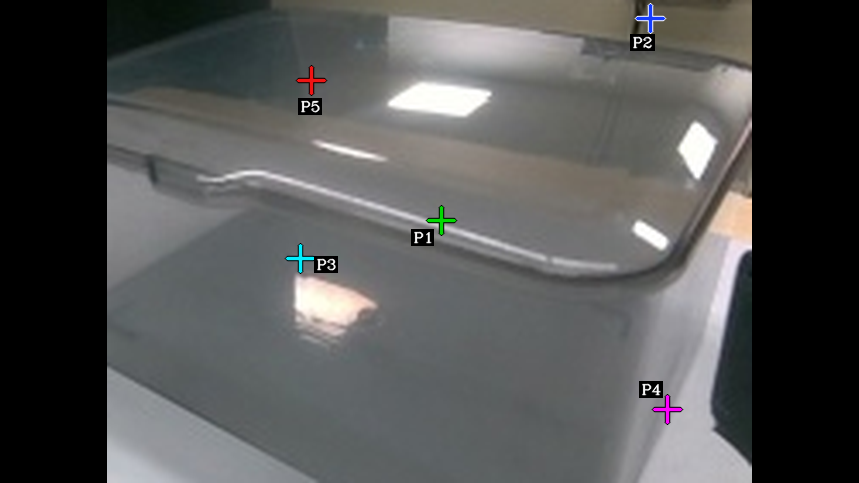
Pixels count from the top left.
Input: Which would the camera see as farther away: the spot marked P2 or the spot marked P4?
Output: spot marked P2
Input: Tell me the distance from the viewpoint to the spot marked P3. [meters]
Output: 0.202
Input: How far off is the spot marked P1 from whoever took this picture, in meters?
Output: 0.178
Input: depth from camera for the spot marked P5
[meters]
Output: 0.264
